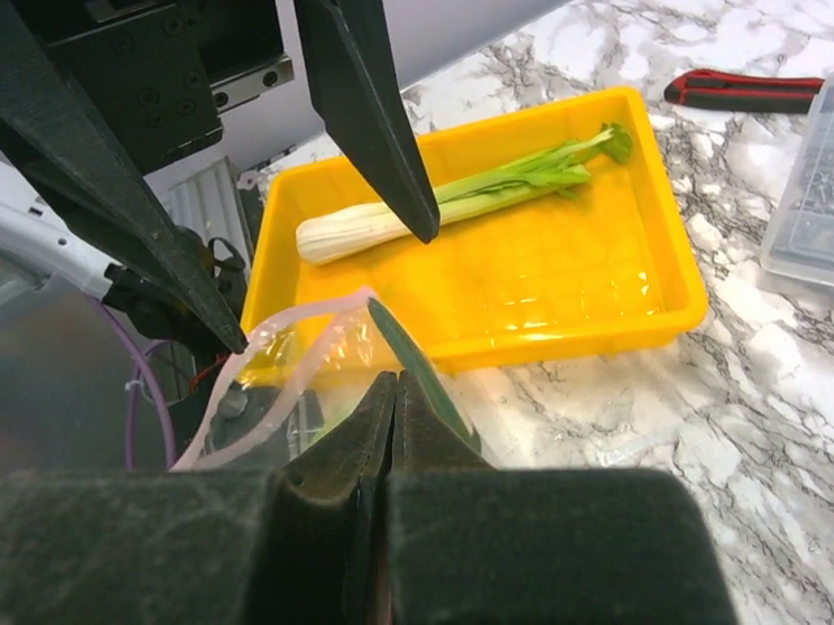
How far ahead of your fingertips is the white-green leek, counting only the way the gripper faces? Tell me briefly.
The white-green leek: 30.4 cm.

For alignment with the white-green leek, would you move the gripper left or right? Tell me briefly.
Left, judging by the image.

